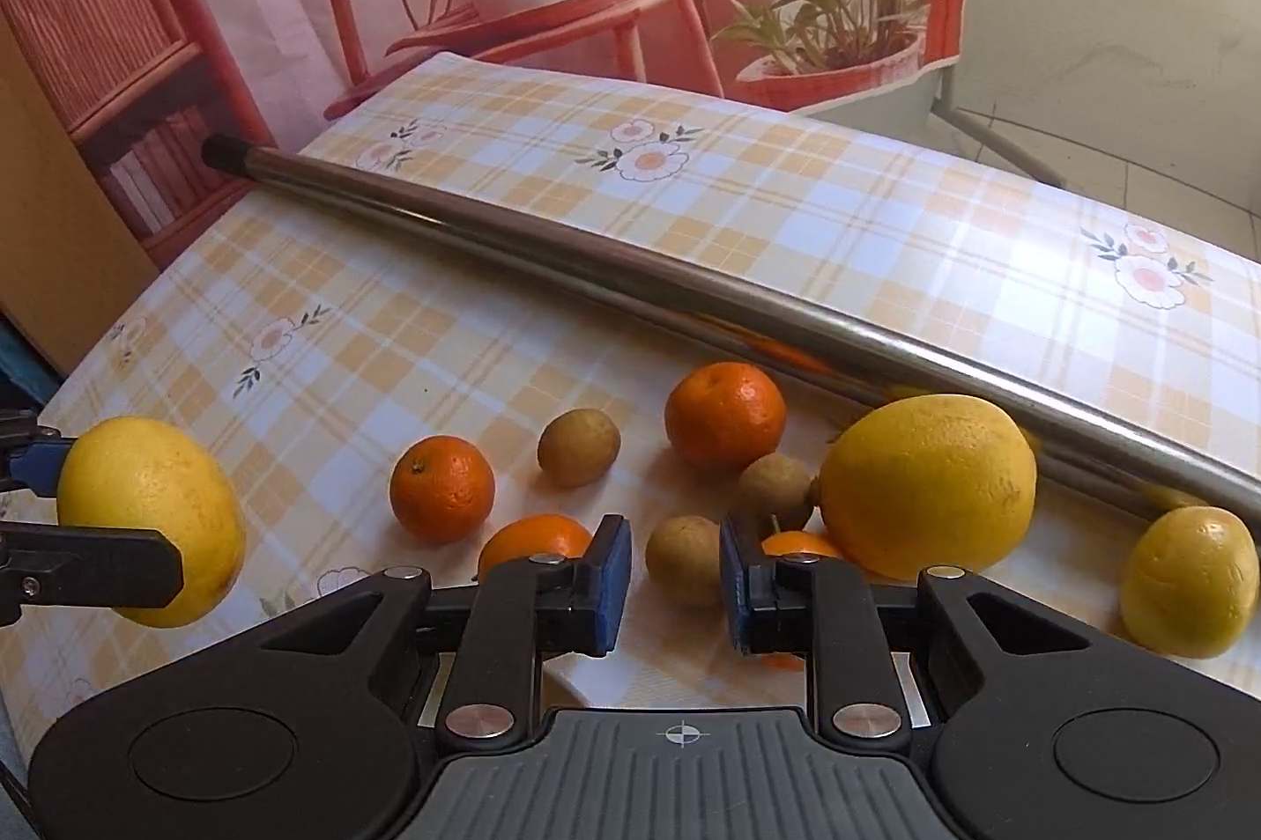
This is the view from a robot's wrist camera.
**Question:** A puck slides from the shiny silver metal bar at [1094, 452] horizontally toward the left border of the image. Will it go over the image's central vertical line?
**Answer:** yes

**Question:** Looking from the camera, where would a wedge on the yellow-green fruit at [932, 480] stop it from drifting sideways into the small brown fruit at [580, 444], right or left?
**Answer:** left

**Question:** To pass between the yellow lemon at [1191, 571] and the yellow-green fruit at [932, 480] without going around either, which side of the yellow lemon at [1191, 571] should the fingers skim past, left or right?
**Answer:** left

**Question:** Does the shiny silver metal bar at [1094, 452] lie within pixel columns width / 2 to width?
**Answer:** yes

**Question:** Would a robot be mistaken if it reported that the yellow lemon at [1191, 571] appears left of the small brown fruit at [580, 444] in the camera image?
**Answer:** yes

